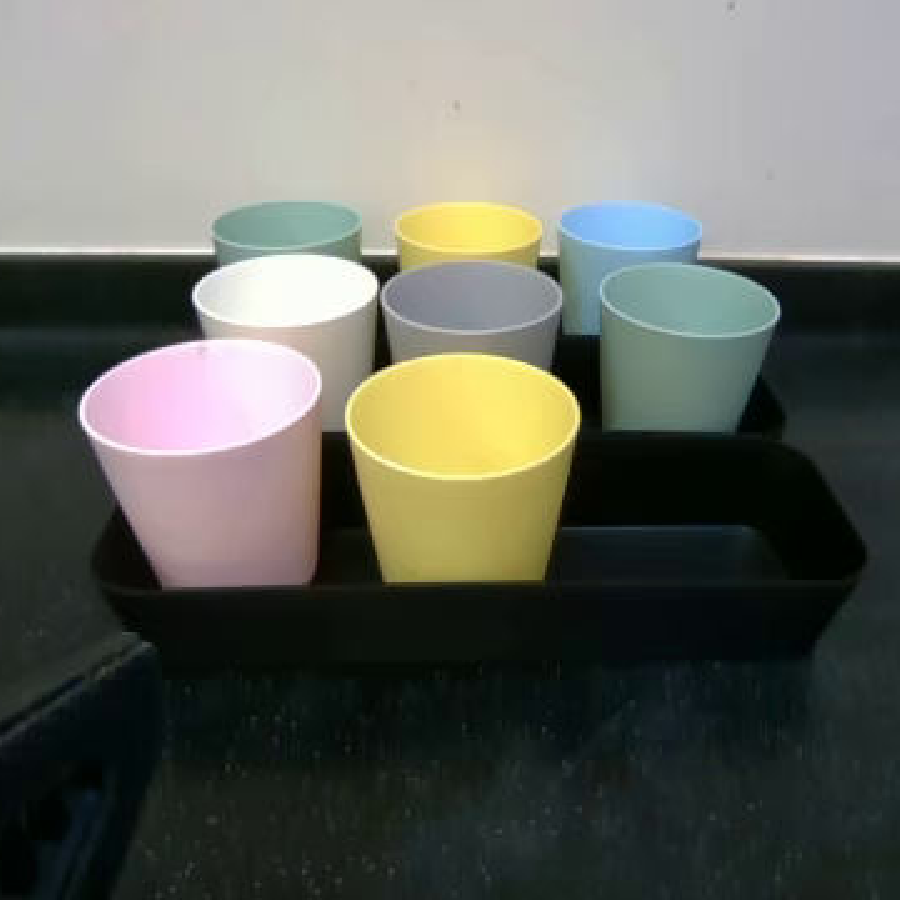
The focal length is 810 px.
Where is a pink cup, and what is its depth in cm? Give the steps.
Location: (206, 463)
Opposite edges: (101, 463), (318, 463)
Size in the image = 318 - 101 = 217 px
Real size ~ 6.8 cm
Depth = focal length * real size / size in the image = 810 * 6.8 / 217 = 25.4 cm
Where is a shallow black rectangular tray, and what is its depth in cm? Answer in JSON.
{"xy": [726, 541], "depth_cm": 33.9}
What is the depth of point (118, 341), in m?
0.474
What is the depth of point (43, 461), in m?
0.379
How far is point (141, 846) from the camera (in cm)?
22.5
